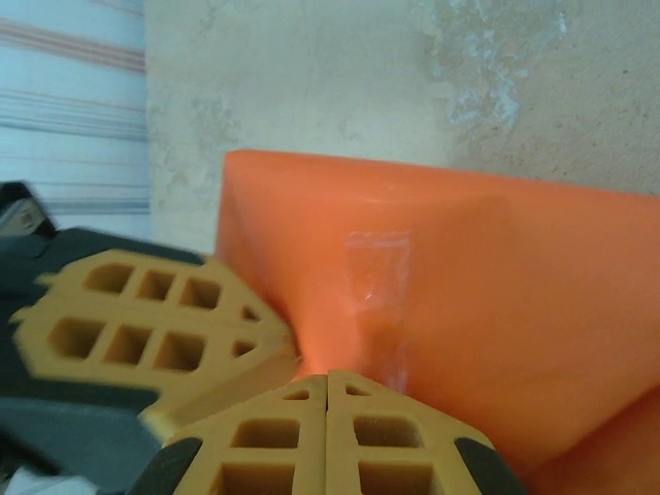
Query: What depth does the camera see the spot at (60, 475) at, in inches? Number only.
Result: 3.9
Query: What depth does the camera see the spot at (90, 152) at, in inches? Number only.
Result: 22.8
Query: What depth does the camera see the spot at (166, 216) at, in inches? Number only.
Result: 22.4
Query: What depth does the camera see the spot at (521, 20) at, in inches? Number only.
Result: 8.2
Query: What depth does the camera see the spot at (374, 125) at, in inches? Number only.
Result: 11.2
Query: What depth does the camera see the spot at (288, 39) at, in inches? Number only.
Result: 13.7
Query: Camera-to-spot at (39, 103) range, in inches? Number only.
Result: 20.9
